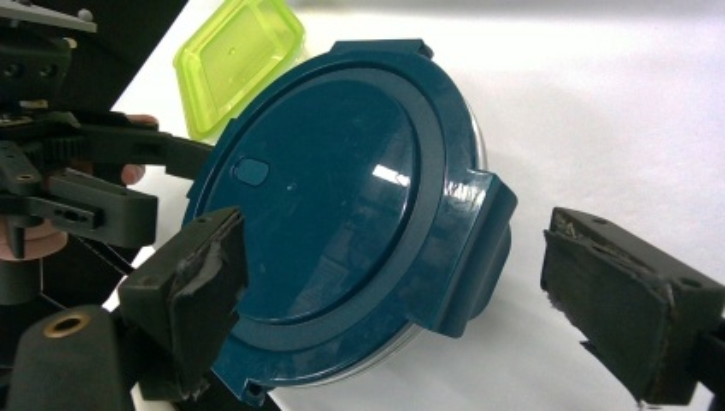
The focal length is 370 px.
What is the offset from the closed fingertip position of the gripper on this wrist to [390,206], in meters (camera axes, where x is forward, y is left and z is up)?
(0.009, -0.001, 0.008)

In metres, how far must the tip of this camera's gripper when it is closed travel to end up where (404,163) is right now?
0.026

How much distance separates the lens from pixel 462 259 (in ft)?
0.332

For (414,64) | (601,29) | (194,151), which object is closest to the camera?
(414,64)

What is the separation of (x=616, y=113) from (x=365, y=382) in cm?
17.1

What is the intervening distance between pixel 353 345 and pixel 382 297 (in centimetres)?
1.7

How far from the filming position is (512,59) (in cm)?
20.7

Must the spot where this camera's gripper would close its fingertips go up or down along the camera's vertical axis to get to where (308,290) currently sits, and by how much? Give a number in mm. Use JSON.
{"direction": "down", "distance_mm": 20}

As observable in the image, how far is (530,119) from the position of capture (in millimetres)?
187

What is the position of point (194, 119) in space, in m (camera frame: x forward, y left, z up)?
(0.270, 0.122, 0.064)

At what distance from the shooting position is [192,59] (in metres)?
0.326

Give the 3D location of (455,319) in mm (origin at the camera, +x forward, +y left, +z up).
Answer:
(102, -26, -31)

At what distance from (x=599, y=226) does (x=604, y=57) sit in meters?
0.142

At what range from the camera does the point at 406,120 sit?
13.1cm

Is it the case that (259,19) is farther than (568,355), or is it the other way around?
(259,19)

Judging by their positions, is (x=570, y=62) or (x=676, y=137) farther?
(x=570, y=62)

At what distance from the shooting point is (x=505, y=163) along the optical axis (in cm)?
18.6

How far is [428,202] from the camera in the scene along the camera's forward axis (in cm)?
11.5

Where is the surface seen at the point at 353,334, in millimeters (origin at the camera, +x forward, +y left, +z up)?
(112, 2, -39)

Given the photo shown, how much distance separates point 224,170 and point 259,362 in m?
0.095

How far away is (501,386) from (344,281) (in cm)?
8.4

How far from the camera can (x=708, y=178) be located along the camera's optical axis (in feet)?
0.459

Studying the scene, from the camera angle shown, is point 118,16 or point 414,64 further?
point 118,16

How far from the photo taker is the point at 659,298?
0.061m

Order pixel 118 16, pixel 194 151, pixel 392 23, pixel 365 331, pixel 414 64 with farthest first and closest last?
pixel 118 16, pixel 392 23, pixel 194 151, pixel 414 64, pixel 365 331

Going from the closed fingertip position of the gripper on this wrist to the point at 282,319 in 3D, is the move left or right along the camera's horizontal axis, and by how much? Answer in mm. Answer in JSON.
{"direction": "left", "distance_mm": 36}

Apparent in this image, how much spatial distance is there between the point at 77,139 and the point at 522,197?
23.1 centimetres
